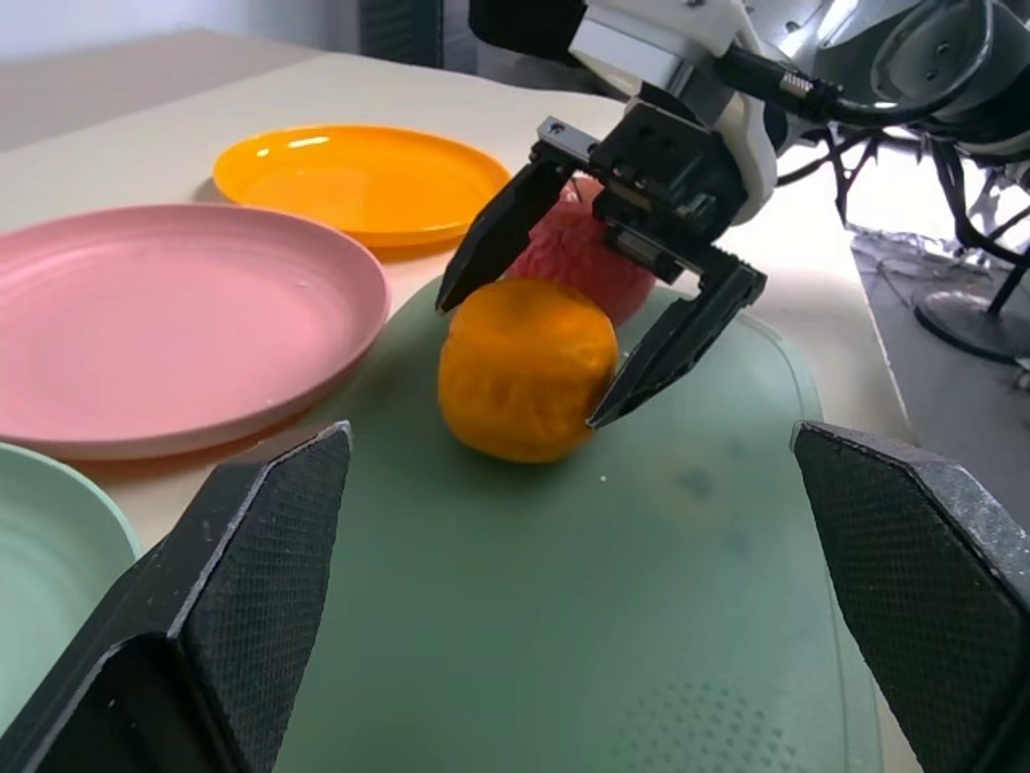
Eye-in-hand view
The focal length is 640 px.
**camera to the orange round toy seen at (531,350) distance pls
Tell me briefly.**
Close to 0.212 meters.

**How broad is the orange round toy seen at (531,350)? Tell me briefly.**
About 0.057 meters across.

